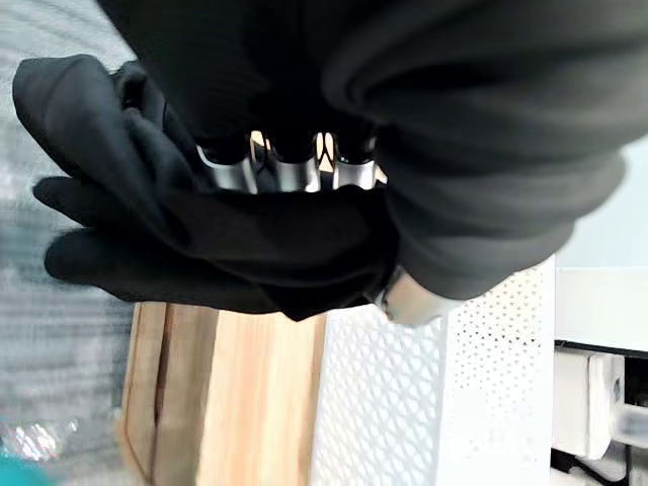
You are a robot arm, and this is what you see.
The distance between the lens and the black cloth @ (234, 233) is 95 mm.
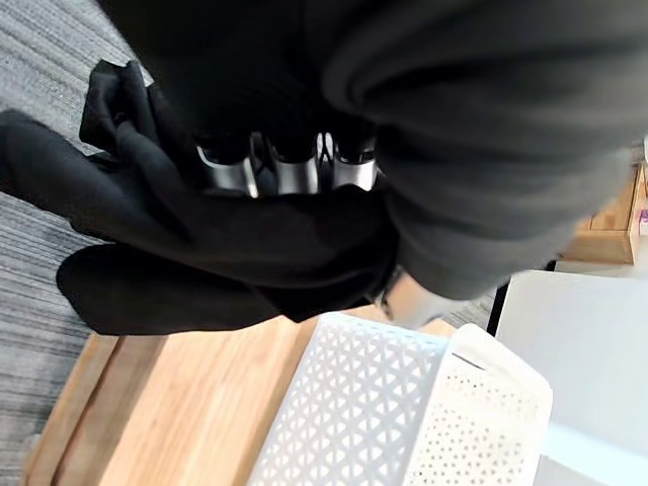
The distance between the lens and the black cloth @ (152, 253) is 104 mm.
